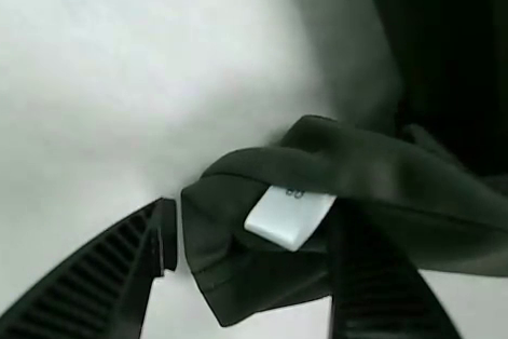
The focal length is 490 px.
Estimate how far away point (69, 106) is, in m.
0.146
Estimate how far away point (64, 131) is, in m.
0.149
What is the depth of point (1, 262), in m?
0.168
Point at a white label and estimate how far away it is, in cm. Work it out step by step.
Pixel: (288, 214)
Edges: (261, 198), (317, 226)
Size in the image = √((317 − 261)² + (226 − 198)²) = 63 px
True size ≈ 1.5 cm
Depth = focal length × true size ÷ size in the image = 490 × 1.5 ÷ 63 = 11.7 cm
